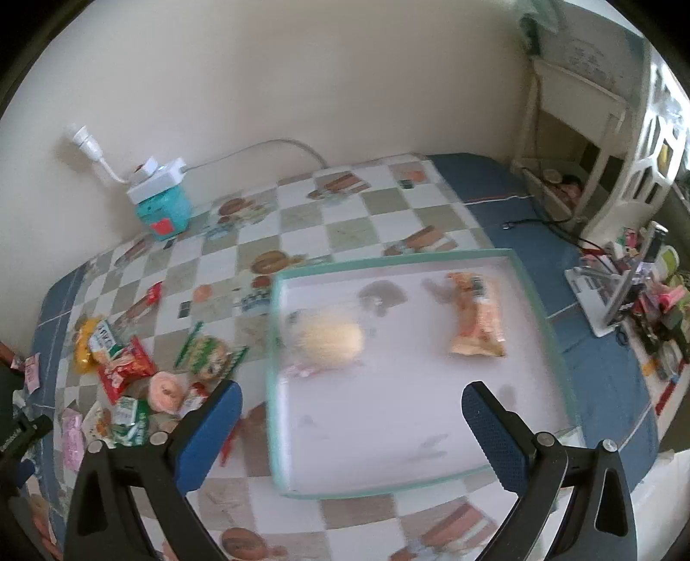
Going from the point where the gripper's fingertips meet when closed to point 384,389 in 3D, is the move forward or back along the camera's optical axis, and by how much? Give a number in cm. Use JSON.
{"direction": "forward", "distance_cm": 11.2}

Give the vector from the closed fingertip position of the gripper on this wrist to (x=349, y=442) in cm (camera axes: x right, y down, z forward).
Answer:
(-0.1, 8.8, 8.8)

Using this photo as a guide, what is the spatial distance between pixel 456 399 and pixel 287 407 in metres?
0.162

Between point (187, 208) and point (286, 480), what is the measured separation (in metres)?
0.473

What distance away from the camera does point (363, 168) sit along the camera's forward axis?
16.90 inches

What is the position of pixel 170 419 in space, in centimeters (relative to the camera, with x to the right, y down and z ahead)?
(-20.5, 13.2, 23.2)

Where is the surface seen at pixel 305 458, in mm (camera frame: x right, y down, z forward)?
(-40, 141, 211)

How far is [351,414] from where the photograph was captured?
0.230m

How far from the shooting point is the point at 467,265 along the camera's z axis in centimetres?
30.3

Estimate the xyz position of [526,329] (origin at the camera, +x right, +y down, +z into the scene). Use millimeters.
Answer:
(206, 29, 258)

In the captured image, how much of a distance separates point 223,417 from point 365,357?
186 millimetres

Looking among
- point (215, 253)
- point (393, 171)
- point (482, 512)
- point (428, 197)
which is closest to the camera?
point (482, 512)

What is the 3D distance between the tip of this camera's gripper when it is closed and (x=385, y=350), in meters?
0.138

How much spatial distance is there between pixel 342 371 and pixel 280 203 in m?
0.297

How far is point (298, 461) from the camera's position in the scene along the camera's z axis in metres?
0.208

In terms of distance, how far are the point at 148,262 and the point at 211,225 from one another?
0.138m

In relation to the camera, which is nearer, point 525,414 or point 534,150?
point 525,414

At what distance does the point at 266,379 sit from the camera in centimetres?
25.6

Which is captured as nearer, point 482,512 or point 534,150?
point 482,512

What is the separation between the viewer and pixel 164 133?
0.292 meters

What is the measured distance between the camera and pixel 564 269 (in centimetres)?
30.1

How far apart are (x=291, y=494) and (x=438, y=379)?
0.173 meters

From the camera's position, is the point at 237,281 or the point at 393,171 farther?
the point at 393,171

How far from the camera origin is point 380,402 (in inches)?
9.24

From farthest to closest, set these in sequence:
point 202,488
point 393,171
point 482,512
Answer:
point 393,171 > point 202,488 > point 482,512

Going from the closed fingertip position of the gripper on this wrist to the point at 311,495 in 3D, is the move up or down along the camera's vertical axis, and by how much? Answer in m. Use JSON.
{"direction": "down", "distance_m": 0.122}

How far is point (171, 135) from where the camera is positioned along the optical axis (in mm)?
301
